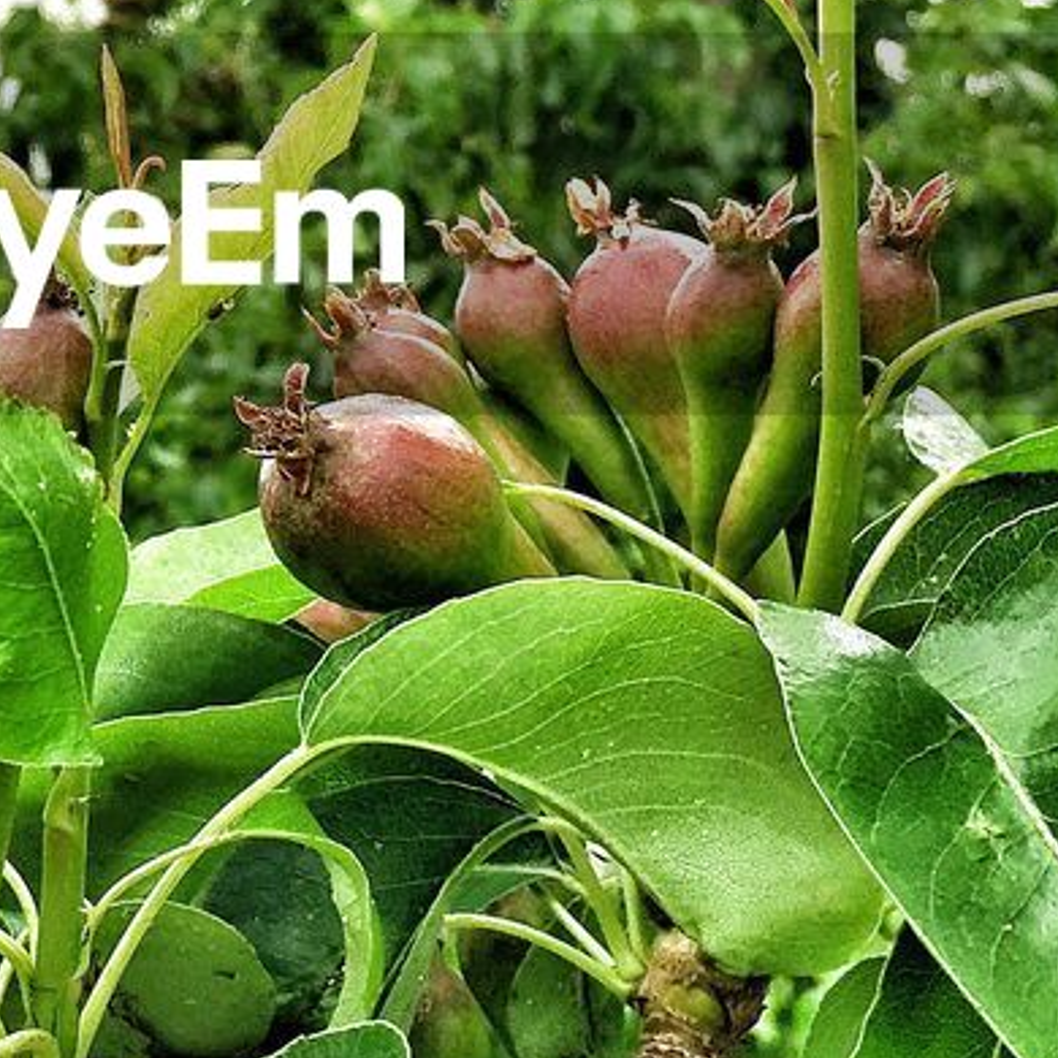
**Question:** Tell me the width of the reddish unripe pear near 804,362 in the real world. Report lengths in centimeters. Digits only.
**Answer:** 1.1

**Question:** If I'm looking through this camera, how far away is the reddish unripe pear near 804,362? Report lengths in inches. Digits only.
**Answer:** 15.7

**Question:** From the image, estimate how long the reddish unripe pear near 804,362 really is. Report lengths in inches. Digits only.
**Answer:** 1.7

